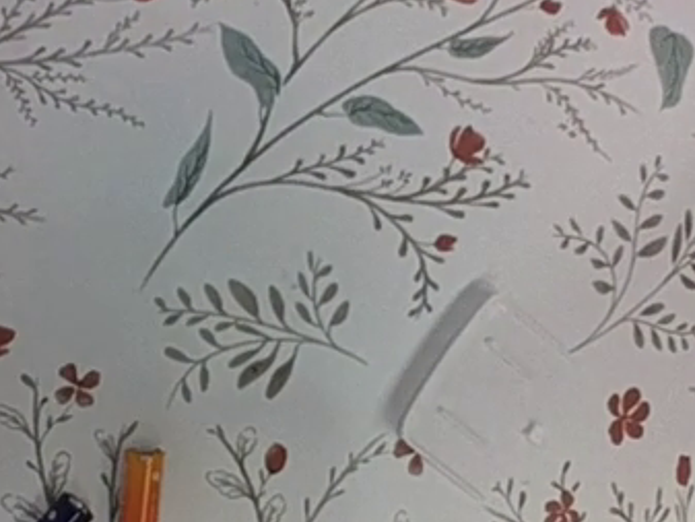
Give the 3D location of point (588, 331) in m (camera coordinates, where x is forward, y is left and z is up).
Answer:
(0.201, -0.072, -0.020)

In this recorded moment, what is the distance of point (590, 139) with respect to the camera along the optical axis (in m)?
0.21

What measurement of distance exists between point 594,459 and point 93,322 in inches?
5.83

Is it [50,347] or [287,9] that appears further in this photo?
[287,9]

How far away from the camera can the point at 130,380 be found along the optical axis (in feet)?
0.57

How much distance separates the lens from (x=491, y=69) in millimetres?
209

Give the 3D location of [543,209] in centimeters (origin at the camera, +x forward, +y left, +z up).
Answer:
(20.5, -5.8, 1.6)

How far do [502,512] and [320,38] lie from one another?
14.5cm

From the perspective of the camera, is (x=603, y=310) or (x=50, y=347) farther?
(x=603, y=310)

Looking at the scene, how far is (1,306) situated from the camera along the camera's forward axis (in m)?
0.17

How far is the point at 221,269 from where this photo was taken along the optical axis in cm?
18.3

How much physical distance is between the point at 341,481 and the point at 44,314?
0.09 metres

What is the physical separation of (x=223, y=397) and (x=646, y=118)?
0.529 ft

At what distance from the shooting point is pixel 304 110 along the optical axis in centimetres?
19.5

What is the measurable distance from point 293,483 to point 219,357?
39 mm

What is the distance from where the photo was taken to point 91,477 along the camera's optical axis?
0.17m

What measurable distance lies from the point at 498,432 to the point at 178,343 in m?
0.09

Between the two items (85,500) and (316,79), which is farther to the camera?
(316,79)

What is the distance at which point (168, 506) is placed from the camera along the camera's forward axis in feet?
0.56

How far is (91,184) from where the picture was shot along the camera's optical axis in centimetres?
18.1

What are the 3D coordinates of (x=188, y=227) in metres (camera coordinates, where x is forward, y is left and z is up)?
(0.184, 0.042, 0.009)
